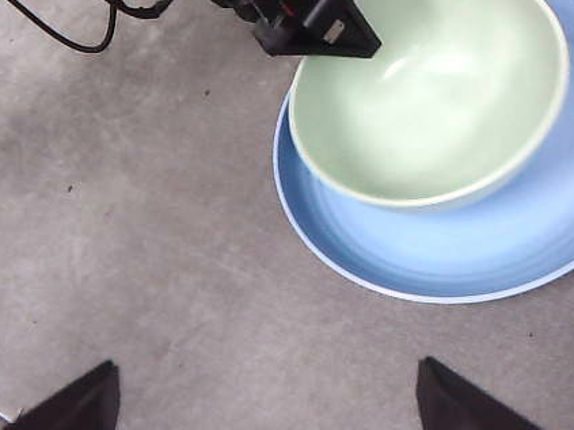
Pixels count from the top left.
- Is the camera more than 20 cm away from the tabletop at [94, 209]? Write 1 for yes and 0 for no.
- 1
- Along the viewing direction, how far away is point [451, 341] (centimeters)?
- 31.6 cm
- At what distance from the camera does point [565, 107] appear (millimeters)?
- 342 mm
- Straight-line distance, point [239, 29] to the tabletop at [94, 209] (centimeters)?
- 16.8 cm
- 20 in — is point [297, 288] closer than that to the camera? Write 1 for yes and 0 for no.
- 1
